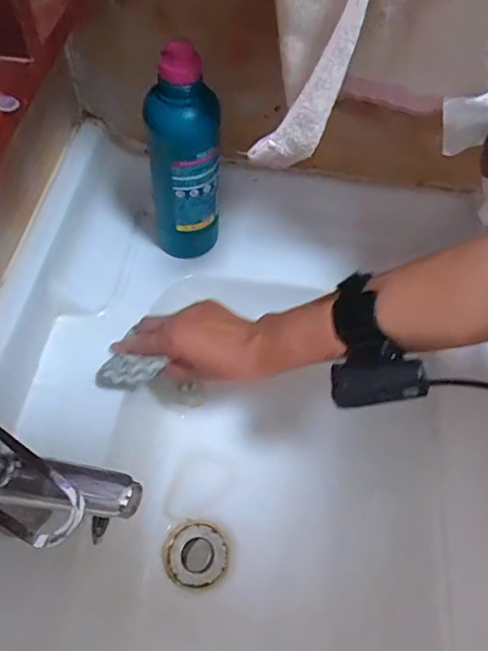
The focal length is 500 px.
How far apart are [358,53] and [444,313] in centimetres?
19.6

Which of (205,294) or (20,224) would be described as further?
(205,294)

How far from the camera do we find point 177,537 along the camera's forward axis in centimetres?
53.3

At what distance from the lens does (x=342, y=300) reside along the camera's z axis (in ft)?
1.310

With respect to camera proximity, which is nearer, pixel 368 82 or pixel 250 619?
pixel 368 82

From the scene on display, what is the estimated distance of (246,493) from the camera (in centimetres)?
56.3

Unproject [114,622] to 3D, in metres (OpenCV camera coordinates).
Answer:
(-0.122, 0.279, 0.473)

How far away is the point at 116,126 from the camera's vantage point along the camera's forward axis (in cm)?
57.5

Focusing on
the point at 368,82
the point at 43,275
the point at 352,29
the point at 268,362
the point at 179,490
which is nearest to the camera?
the point at 352,29

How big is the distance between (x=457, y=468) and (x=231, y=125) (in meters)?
0.423

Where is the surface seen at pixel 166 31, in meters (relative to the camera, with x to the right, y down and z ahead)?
(-0.075, -0.282, 0.482)

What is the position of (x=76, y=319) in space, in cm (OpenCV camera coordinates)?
(-17.3, -0.6, 51.7)

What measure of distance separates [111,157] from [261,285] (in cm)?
22.9

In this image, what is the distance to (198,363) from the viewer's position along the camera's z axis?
0.450m

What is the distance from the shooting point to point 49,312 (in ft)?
1.633

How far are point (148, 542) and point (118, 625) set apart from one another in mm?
78

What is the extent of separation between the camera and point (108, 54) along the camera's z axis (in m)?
0.509

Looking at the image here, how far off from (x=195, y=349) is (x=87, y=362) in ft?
0.470

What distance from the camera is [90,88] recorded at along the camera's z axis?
539 mm

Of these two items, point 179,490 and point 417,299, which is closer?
point 417,299

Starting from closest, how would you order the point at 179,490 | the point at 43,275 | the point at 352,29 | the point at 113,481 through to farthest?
the point at 352,29
the point at 113,481
the point at 43,275
the point at 179,490

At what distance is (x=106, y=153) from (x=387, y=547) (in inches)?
21.27

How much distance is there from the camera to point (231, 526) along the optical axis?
0.549m
